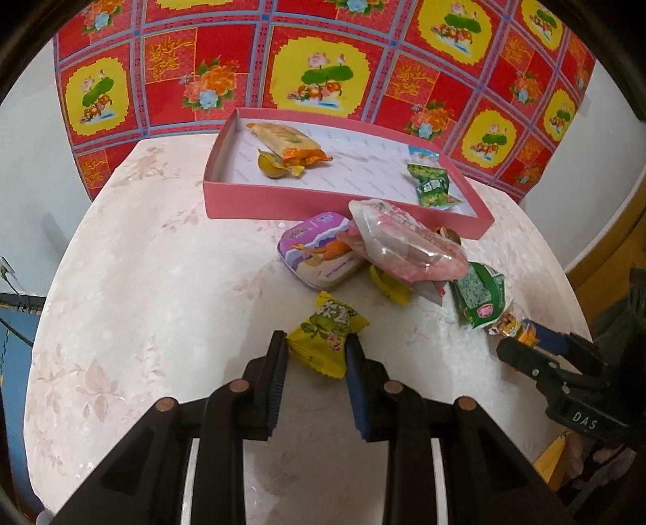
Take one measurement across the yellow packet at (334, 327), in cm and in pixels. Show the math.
Real size ~ 3.6 cm
Edge pixels: (309, 366), (349, 306)
Size in the image = sqrt((349 - 309)**2 + (366 - 306)**2) = 72 px
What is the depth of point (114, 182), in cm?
17.4
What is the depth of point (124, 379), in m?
0.096
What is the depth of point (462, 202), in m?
0.253
